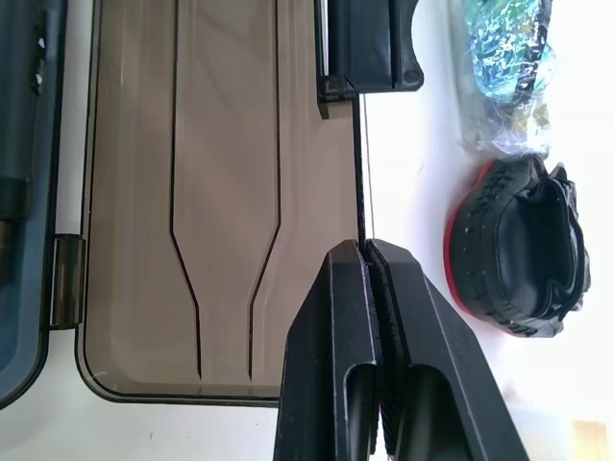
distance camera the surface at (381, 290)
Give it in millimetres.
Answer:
70 mm
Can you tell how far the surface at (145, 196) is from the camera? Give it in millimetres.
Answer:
147 mm
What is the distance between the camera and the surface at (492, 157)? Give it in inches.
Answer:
12.1 in
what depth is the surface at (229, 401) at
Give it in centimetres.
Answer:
13.6 cm
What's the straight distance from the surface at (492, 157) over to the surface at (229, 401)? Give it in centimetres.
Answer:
27.8 cm
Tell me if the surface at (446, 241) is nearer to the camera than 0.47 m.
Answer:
yes
